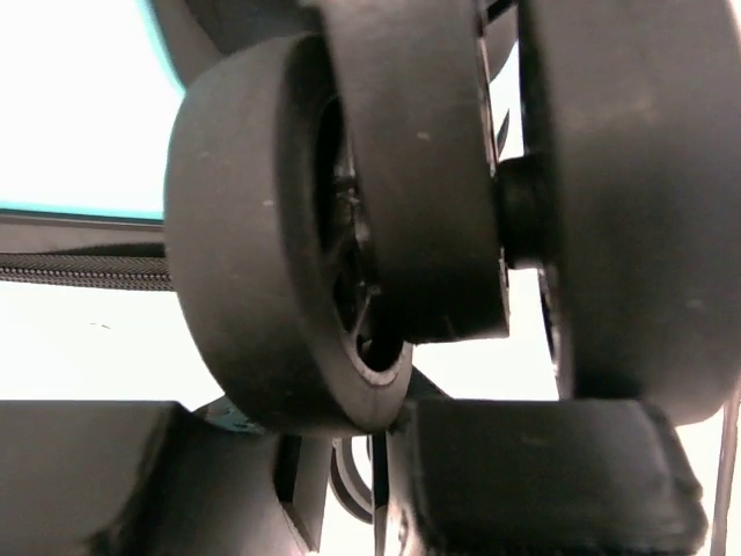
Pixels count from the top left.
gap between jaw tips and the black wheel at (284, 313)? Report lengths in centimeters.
9.7 centimeters

